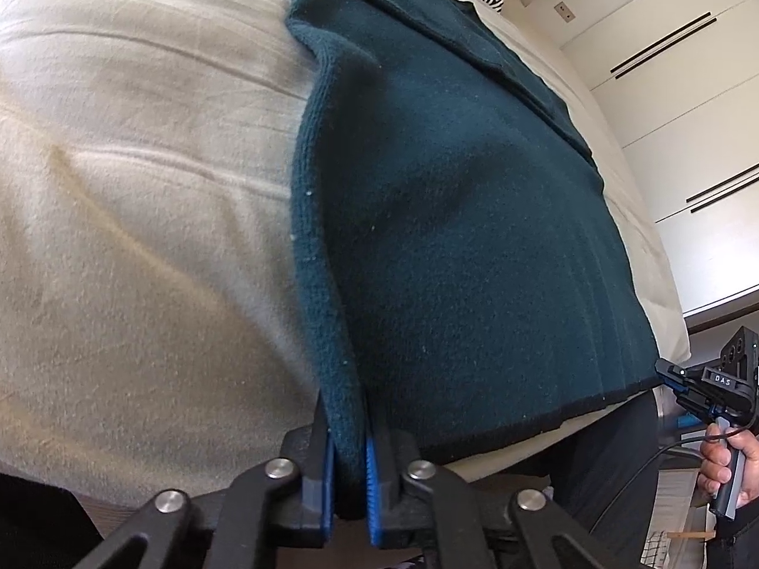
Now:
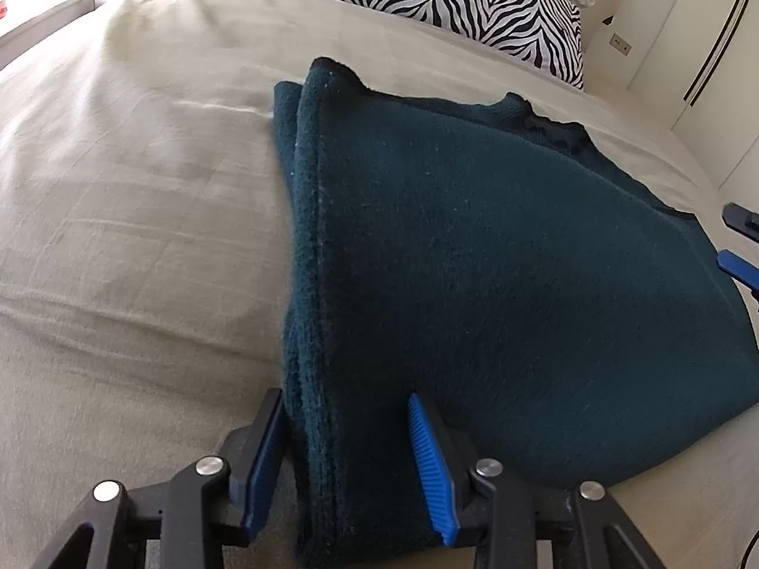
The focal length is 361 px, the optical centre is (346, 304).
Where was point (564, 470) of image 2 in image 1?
[417, 60]
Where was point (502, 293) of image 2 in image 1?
[387, 2]
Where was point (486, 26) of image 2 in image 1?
out of view
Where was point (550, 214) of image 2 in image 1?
[423, 4]
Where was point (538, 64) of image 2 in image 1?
out of view
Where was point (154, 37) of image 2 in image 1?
out of view
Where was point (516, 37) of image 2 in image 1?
out of view
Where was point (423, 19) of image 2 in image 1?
out of view
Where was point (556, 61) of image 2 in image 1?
out of view
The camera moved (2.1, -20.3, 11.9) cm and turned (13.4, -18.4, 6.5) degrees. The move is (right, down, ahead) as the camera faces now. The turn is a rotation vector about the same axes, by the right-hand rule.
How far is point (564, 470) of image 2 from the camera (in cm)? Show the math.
In image 1: (417, 60)
Lens distortion: too large to triangulate
Depth ≈ 11.3 cm
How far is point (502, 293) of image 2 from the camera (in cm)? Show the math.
In image 1: (387, 2)
Lens distortion: too large to triangulate
Depth ≈ 14.4 cm
